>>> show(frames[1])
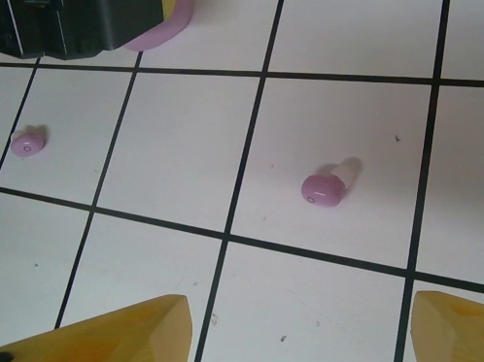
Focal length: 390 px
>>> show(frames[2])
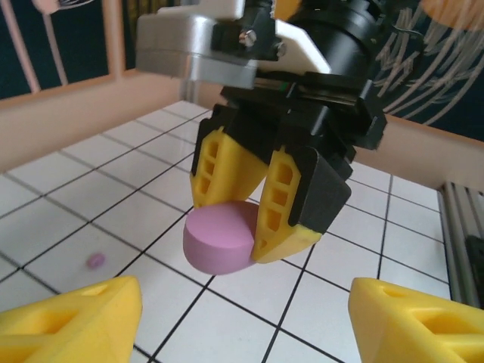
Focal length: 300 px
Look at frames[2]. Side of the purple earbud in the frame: left.
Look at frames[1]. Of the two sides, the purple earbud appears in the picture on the right.
